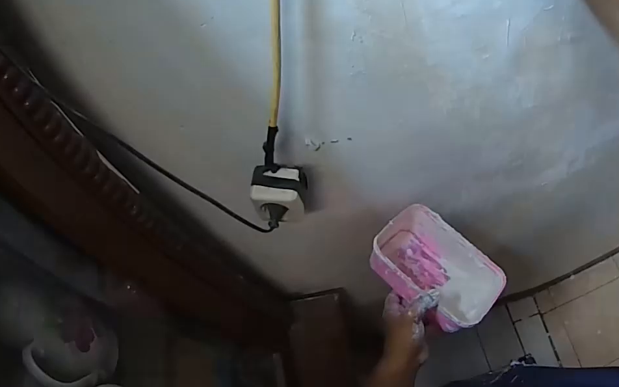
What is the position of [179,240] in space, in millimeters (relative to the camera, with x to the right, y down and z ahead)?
(-189, 72, 558)

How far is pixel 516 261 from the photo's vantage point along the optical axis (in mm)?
1005

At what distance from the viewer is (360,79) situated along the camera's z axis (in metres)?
0.447

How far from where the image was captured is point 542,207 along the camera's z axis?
0.784 m

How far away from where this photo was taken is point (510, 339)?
4.215 feet

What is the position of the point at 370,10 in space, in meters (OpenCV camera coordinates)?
(0.058, -0.186, 0.375)

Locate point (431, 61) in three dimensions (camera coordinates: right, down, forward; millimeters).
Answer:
(141, -153, 432)

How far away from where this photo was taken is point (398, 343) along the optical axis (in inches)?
18.91

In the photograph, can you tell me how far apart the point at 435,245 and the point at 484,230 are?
9.93 inches

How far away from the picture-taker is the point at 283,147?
1.734 ft

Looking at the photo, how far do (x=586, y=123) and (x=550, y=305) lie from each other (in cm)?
101.3

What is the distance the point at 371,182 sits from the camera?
2.027ft

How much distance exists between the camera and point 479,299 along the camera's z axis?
55.5 cm

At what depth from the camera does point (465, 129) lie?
534mm

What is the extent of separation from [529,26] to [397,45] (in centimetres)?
16.8
